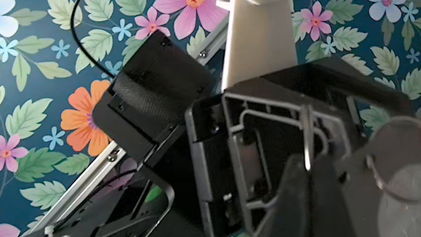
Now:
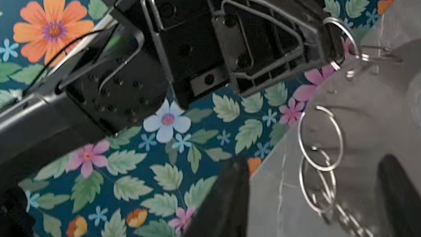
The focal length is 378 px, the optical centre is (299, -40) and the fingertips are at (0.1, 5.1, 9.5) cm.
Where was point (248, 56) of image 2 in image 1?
[266, 180]
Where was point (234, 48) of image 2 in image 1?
[250, 172]
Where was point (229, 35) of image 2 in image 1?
[245, 156]
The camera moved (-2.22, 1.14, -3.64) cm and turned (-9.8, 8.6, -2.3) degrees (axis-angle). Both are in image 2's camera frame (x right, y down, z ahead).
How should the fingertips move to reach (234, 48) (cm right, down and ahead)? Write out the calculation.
Same point in image 1: (250, 172)
Lens distortion: small
With the camera's turn undone = (250, 172) rotated by (9.8, -8.6, 2.3) degrees = (190, 96)
Parallax in y = 96 - 48 = 48 px
Pixels from centre = 96 - (-40) = 136 px
Depth = (focal length × move down - pixels from centre × move ahead) / parallax = (378 × 1.14 - 136 × (-3.64)) / 48 = (430.92 - (-495.04)) / 48 = 925.96 / 48 = 19.3 cm
Right of the camera ≈ -3.3 cm
Down from the camera ≈ 4.2 cm
Offset = (right, down, depth) - fingertips = (-3.3, 4.2, 19.3) - (0.1, 5.1, 9.5) = (-3.4, -0.9, 9.8) cm
Between the fingers? no
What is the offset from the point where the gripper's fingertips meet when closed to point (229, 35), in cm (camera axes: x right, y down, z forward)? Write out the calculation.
Same point in image 1: (245, 156)
Lens distortion: small
With the camera's turn undone = (245, 156) rotated by (9.8, -8.6, 2.3) degrees = (185, 82)
Parallax in y = 82 - 35 = 47 px
Pixels from centre = 82 - (-40) = 122 px
Depth = (focal length × move down - pixels from centre × move ahead) / parallax = (378 × 1.14 - 122 × (-3.64)) / 47 = (430.92 - (-444.08)) / 47 = 875 / 47 = 18.6 cm
Right of the camera ≈ -3.5 cm
Down from the camera ≈ 3.5 cm
Offset = (right, down, depth) - fingertips = (-3.5, 3.5, 18.6) - (0.1, 5.1, 9.5) = (-3.6, -1.6, 9.1) cm
Between the fingers? no
